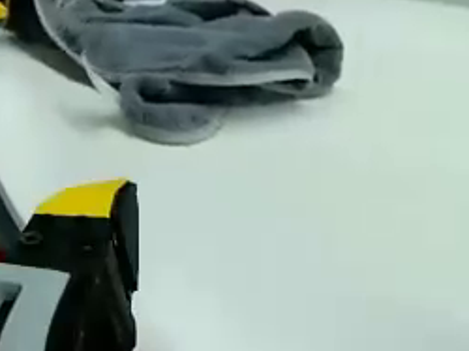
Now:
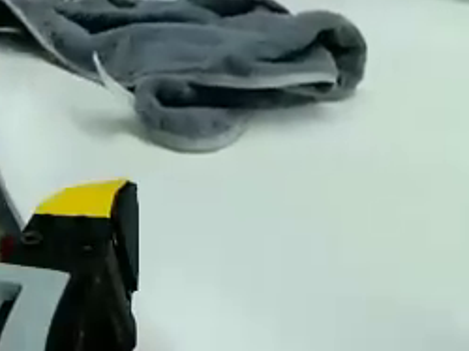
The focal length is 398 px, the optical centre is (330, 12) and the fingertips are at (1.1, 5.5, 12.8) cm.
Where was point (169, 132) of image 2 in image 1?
[151, 126]
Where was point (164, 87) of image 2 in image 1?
[147, 84]
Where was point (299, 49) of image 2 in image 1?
[276, 48]
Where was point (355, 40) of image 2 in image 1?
[331, 39]
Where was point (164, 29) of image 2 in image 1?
[148, 30]
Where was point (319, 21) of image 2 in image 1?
[296, 21]
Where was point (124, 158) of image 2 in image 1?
[111, 153]
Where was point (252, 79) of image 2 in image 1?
[228, 77]
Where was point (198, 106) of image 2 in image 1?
[178, 102]
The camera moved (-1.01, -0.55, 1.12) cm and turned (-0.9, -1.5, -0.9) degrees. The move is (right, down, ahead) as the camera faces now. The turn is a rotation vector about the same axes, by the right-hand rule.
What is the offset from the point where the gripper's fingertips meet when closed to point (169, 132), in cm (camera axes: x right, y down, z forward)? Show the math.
Same point in image 1: (151, 126)
Lens distortion: too large to triangulate
Estimated depth ≈ 22.1 cm
Right of the camera ≈ -9.8 cm
Down from the camera ≈ 7.3 cm
Offset = (right, down, depth) - fingertips = (-9.8, 7.3, 22.1) - (1.1, 5.5, 12.8) = (-10.9, 1.8, 9.3) cm
Between the fingers? no
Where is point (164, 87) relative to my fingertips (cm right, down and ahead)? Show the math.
Same point in image 1: (147, 84)
Lens distortion: too large to triangulate
Estimated depth ≈ 25.4 cm
Right of the camera ≈ -11.4 cm
Down from the camera ≈ 5.2 cm
Offset = (right, down, depth) - fingertips = (-11.4, 5.2, 25.4) - (1.1, 5.5, 12.8) = (-12.5, -0.3, 12.6) cm
Between the fingers? no
